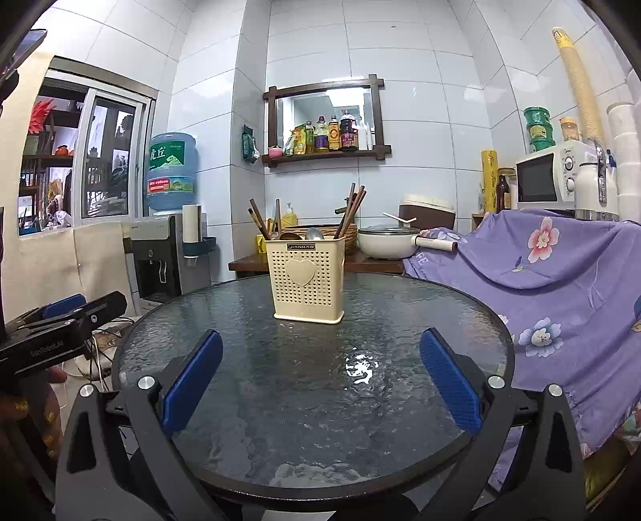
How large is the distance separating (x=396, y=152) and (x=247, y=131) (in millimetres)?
854

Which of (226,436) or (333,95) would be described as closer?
(226,436)

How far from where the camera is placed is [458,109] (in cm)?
115.1

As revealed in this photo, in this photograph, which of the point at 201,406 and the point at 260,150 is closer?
the point at 201,406

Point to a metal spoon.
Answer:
(314, 232)

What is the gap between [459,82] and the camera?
110.1 cm

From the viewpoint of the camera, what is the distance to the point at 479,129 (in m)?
1.143

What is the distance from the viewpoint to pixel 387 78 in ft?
3.971

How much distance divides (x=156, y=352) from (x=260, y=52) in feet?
6.000

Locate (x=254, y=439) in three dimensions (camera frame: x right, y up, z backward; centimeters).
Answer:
(-6.2, -17.0, -18.1)

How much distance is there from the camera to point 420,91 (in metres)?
1.184

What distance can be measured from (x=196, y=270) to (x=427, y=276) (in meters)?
1.038

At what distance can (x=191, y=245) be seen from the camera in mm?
978

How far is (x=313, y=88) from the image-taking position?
1.274 m

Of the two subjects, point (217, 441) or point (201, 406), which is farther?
point (201, 406)

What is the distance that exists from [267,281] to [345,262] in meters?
0.381

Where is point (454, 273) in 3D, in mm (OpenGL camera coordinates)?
(498, -55, -817)

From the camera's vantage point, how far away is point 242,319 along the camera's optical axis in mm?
475
